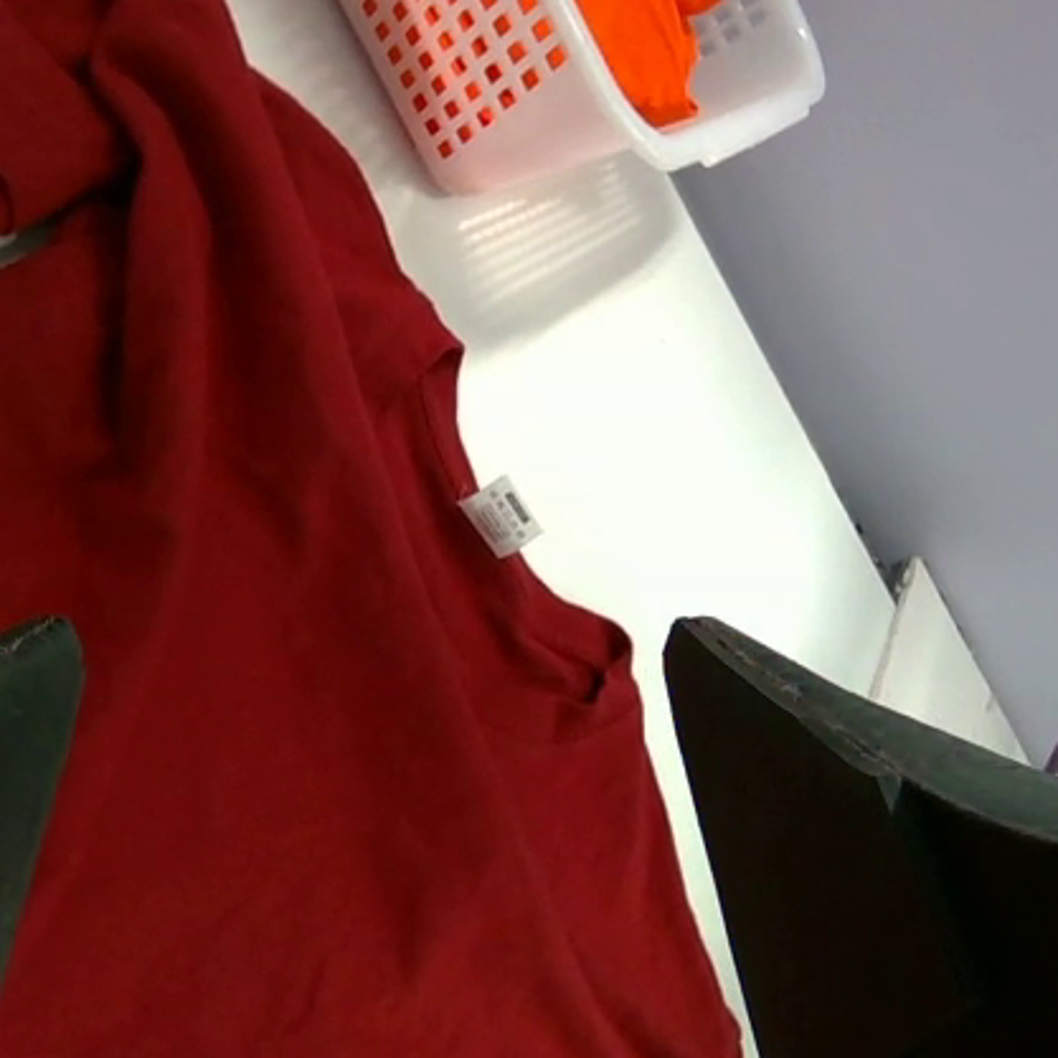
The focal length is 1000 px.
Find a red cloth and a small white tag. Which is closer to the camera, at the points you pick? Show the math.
Red cloth: at (359, 874), depth ≈ 29.3 cm
Small white tag: at (498, 513), depth ≈ 35.4 cm
Comparison: 29.3 < 35.4
Closer: red cloth
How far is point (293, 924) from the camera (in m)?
0.274
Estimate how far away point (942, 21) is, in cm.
54.4
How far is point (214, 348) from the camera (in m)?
0.296
